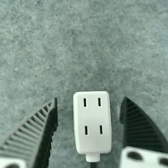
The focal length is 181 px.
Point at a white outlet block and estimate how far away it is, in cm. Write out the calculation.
Pixel: (91, 121)
Edge pixels: (74, 127), (111, 126)
Apparent span = √((111 - 74)² + (127 - 126)²) = 37 px
Physical span ≈ 3.0 cm
Depth = focal length · physical span / apparent span = 181 · 3.0 / 37 = 14.7 cm
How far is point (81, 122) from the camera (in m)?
0.145
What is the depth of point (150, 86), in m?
0.177
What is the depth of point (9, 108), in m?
0.161
